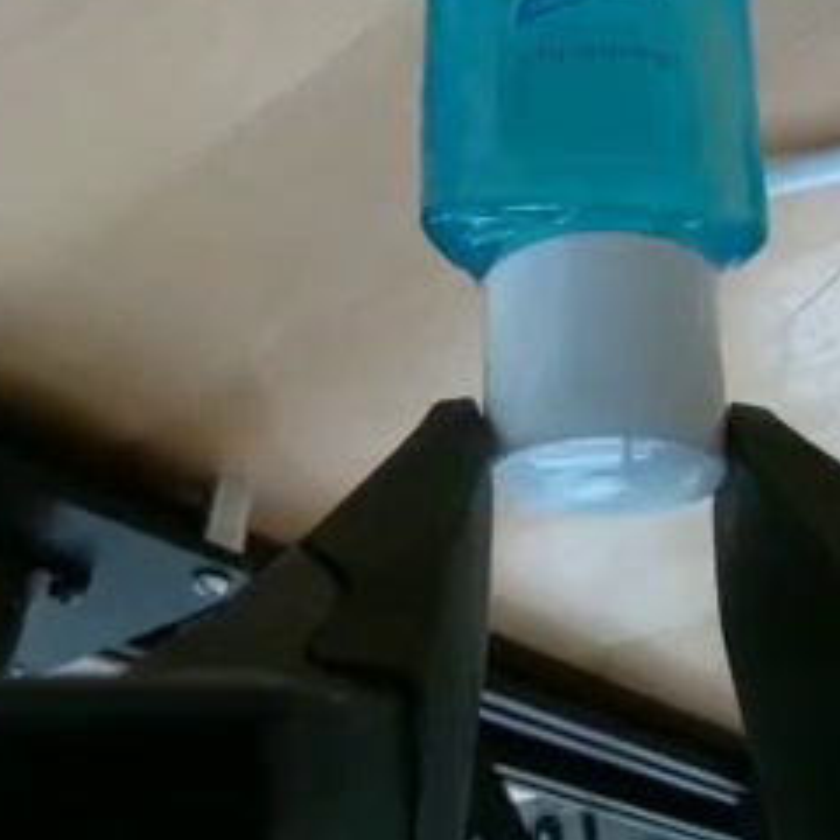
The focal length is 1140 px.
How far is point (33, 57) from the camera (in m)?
0.18
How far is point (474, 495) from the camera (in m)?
0.08
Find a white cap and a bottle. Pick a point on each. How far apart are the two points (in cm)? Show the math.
White cap: at (607, 397), depth ≈ 10.0 cm
Bottle: at (593, 117), depth ≈ 11.2 cm
Gap across the image ≈ 2.6 cm
Depth gap = 11.2 − 10.0 = 1.2 cm
Distance = √(gap across the image² + depth gap²) = √(2.6² + 1.2²) = 2.9 cm
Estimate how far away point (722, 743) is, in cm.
45.1
